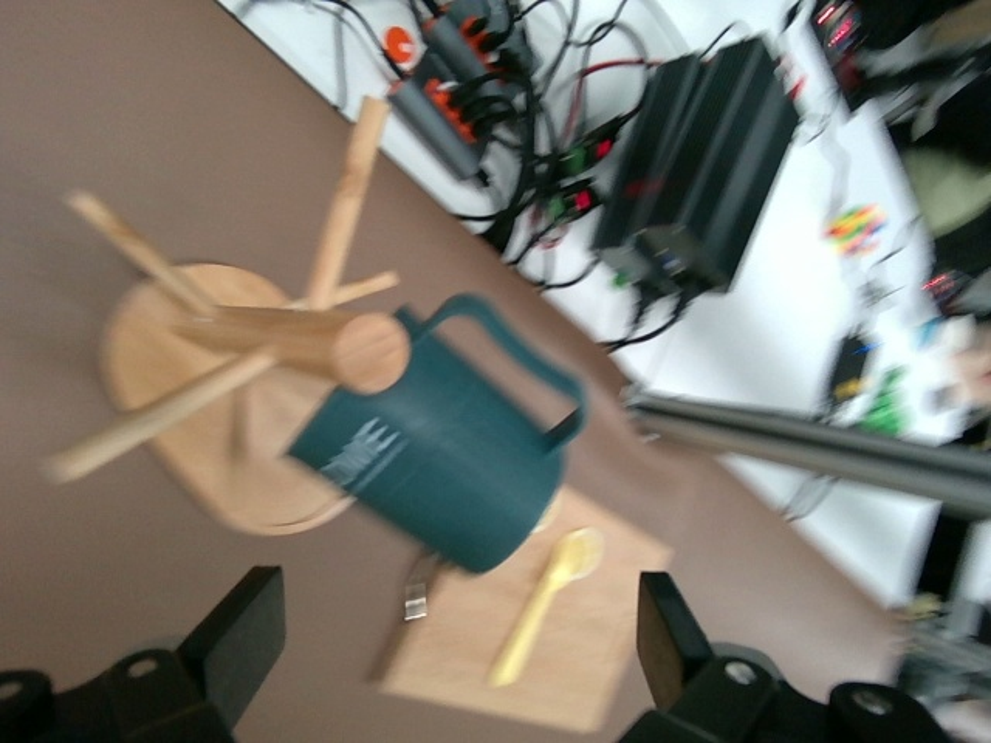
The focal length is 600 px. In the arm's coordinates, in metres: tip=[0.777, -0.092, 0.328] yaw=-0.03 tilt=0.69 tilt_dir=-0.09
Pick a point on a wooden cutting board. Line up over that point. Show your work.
Wooden cutting board: at (442, 653)
Spot straight below the gripper: (188, 427)
Error right in the picture ~ 0.195 m
Error up in the picture ~ -0.244 m
Picture right, in the arm's axes = (cos(yaw), sin(yaw)) = (cos(-0.03), sin(-0.03)) = (1.000, -0.030)
Picture up, in the arm's axes = (-sin(yaw), cos(yaw)) = (0.030, 1.000)
Move = error right * picture right + error up * picture up = 0.195 * (1.000, -0.030) + (-0.244) * (0.030, 1.000) = (0.188, -0.250) m
New position = tip + move = (0.777, -0.092) + (0.188, -0.250) = (0.965, -0.342) m
Length of the move = sqrt(0.188**2 + (-0.250)**2) = 0.313 m
Lined up before the move (within 0.02 m)? 0.313 >= 0.02, so no
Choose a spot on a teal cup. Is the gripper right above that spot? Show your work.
Teal cup: at (438, 452)
Spot straight below the gripper: (188, 427)
Error right in the picture ~ 0.022 m
Error up in the picture ~ 0.031 m (measured in the arm's xy plane; from this camera angle, the point appears below the landing spot)
Picture right, in the arm's axes = (cos(yaw), sin(yaw)) = (cos(-0.03), sin(-0.03)) = (1.000, -0.030)
Picture up, in the arm's axes = (-sin(yaw), cos(yaw)) = (0.030, 1.000)
Move = error right * picture right + error up * picture up = 0.022 * (1.000, -0.030) + 0.031 * (0.030, 1.000) = (0.023, 0.030) m
New position = tip + move = (0.777, -0.092) + (0.023, 0.030) = (0.800, -0.062) m
Length of the move = sqrt(0.023**2 + 0.030**2) = 0.038 m
Lined up (within 0.02 m)? 0.038 >= 0.02, so no
